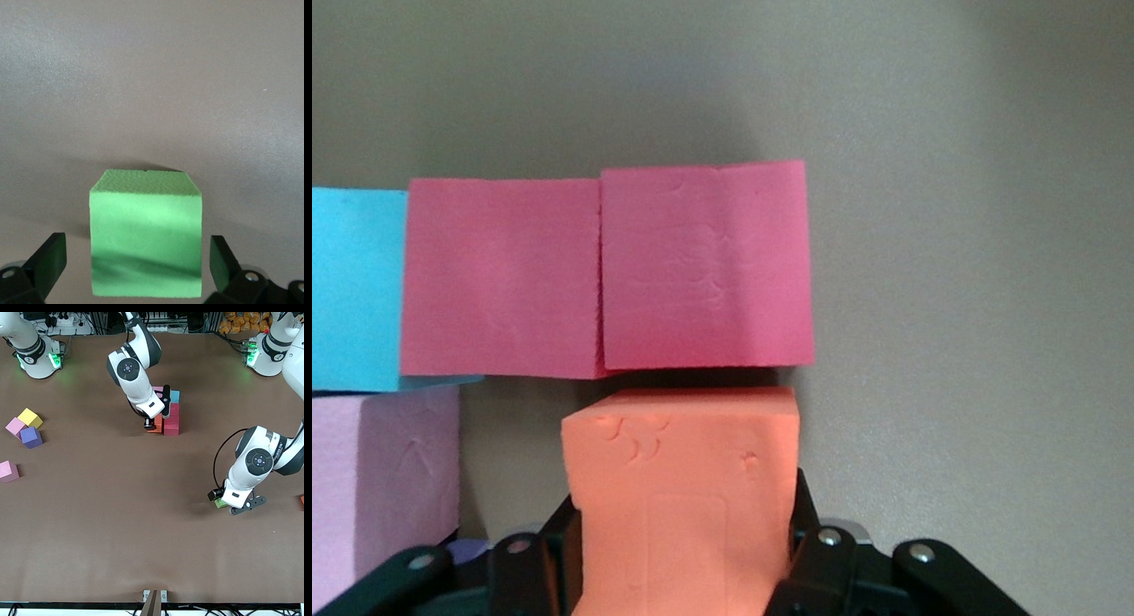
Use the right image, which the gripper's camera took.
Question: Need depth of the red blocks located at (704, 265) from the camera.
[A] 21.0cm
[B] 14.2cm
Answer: B

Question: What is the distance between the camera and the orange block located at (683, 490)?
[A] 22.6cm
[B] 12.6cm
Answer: B

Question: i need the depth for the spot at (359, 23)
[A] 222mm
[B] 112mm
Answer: A

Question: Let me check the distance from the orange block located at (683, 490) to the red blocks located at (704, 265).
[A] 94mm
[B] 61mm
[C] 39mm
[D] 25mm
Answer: B

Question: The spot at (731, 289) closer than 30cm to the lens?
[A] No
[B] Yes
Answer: B

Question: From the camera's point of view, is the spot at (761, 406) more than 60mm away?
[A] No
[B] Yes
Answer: B

